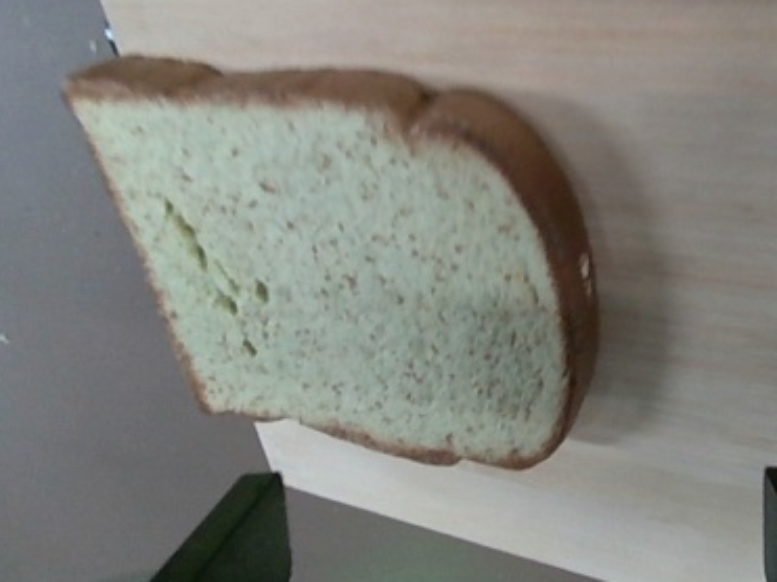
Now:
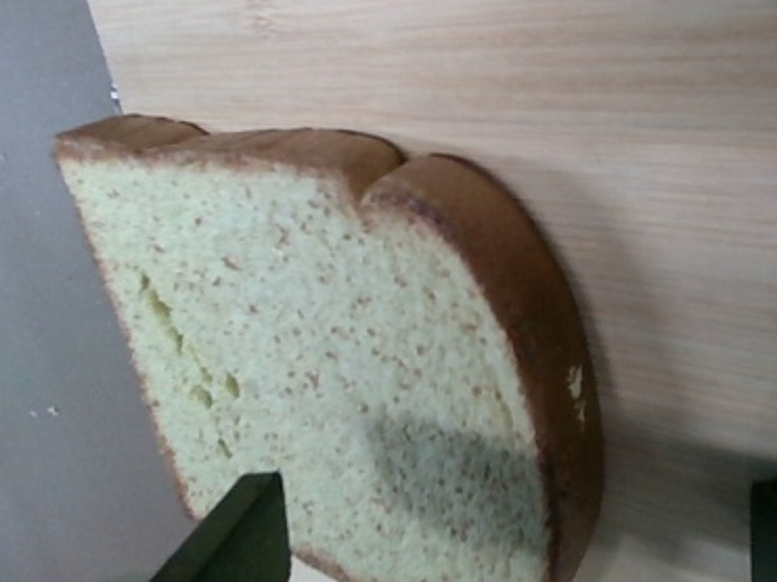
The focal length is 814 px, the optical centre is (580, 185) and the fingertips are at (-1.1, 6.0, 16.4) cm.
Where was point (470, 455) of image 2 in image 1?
[498, 328]
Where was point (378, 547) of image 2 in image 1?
[406, 412]
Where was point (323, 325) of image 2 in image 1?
[364, 235]
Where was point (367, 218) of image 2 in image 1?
[414, 145]
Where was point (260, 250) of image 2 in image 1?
[301, 175]
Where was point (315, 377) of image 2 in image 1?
[352, 279]
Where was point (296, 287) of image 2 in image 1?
[337, 205]
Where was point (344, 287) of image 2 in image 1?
[387, 202]
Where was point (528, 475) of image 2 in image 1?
[549, 338]
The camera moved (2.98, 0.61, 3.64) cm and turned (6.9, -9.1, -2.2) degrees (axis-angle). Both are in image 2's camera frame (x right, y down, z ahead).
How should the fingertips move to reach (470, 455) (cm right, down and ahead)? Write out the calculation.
Same point in image 1: (498, 328)
Lens distortion: small
Corrected for the turn = (498, 328) rotated by (-6.9, 9.1, 2.2) degrees = (620, 430)
Shift in x = 620 − 470 = 150 px
Pixels from centre = 620 − 580 = 40 px
Depth = (focal length × move right − pixels from centre × move ahead) / shift = (814 × 2.98 − 40 × 3.64) / 150 = (2425.72 − 145.6) / 150 = 2280.12 / 150 = 15.2 cm
Right of the camera = (x − centre x) × depth / focal length = (470 − 580) × 15.2 / 814 = -2.1 cm
Down from the camera = (y − centre y) × depth / focal length = (455 − 185) × 15.2 / 814 = 5.0 cm
Offset = (right, down, depth) − fingertips = (-2.1, 5.0, 15.2) − (-1.1, 6.0, 16.4) = (-1.0, -1.0, -1.2) cm
Between the fingers? maybe
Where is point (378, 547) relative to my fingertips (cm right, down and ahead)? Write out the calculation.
Same point in image 1: (406, 412)
Lens distortion: small
Corrected for the turn = (406, 412) rotated by (-6.9, 9.1, 2.2) degrees = (523, 511)
Shift in x = 523 − 378 = 145 px
Pixels from centre = 523 − 580 = -57 px
Depth = (focal length × move right − pixels from centre × move ahead) / shift = (814 × 2.98 − (-57) × 3.64) / 145 = (2425.72 − (-207.48)) / 145 = 2633.2 / 145 = 18.2 cm
Right of the camera = (x − centre x) × depth / focal length = (378 − 580) × 18.2 / 814 = -4.5 cm
Down from the camera = (y − centre y) × depth / focal length = (547 − 185) × 18.2 / 814 = 8.1 cm
Offset = (right, down, depth) − fingertips = (-4.5, 8.1, 18.2) − (-1.1, 6.0, 16.4) = (-3.4, 2.1, 1.8) cm
Between the fingers? no
